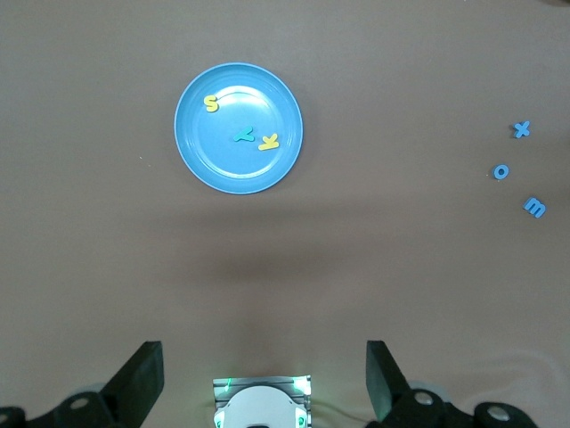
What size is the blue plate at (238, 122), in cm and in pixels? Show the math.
Physical size ≈ 19.7 cm
Edges: (238, 63), (238, 193)
Apparent size = 193 − 63 = 130 px
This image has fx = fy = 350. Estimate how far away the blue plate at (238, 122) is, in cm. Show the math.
Depth = focal length × physical size / apparent size = 350 × 19.7 / 130 = 53.0 cm
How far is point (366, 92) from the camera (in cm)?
54.8
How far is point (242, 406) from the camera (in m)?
0.66
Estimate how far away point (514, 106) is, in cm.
56.5
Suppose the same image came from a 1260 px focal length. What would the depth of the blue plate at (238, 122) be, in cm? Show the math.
Depth = focal length × physical size / apparent size = 1260 × 19.7 / 130 = 190.9 cm
